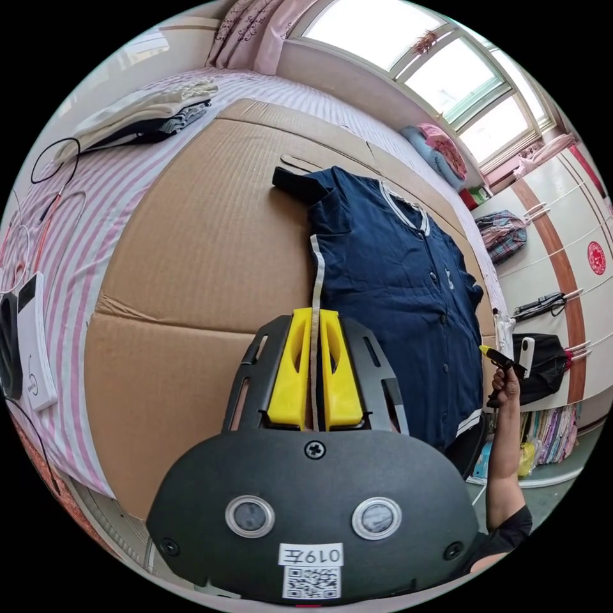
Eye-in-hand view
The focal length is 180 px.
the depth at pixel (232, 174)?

26.4cm.

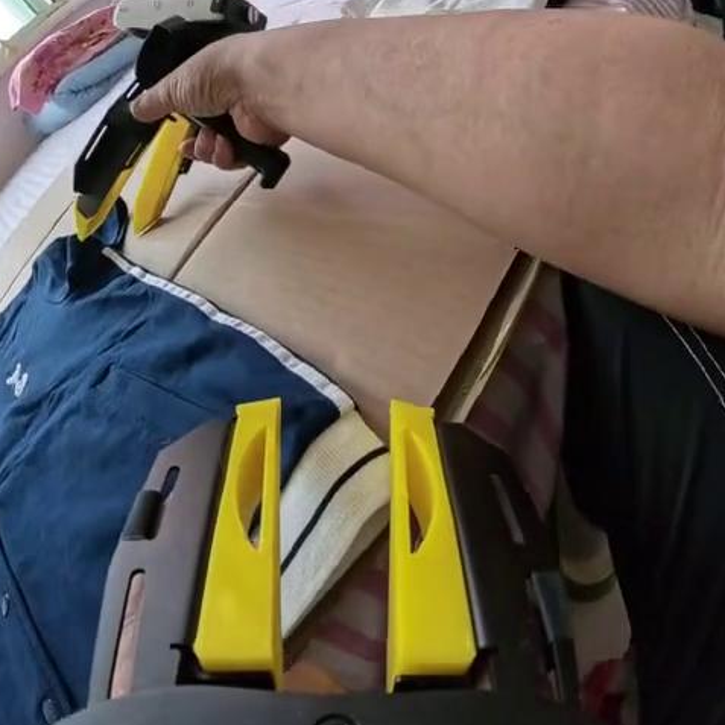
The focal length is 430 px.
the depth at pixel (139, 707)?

4.1cm.

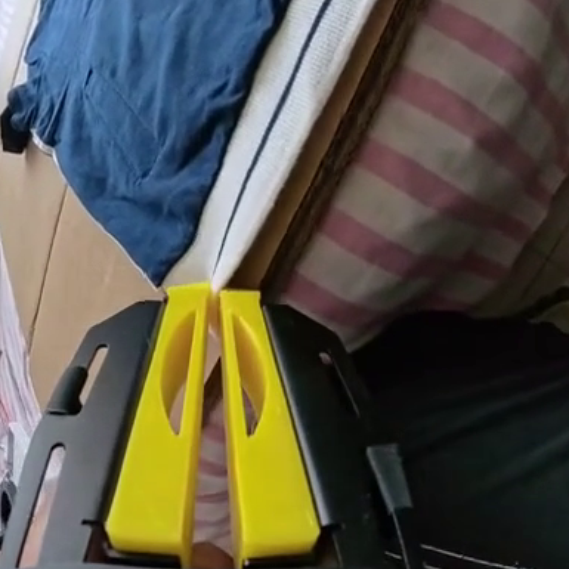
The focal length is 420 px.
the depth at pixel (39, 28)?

57.9cm.

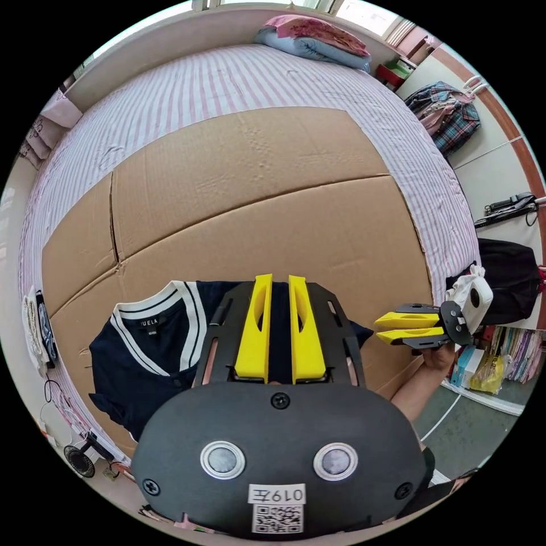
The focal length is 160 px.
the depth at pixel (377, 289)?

34.9cm.

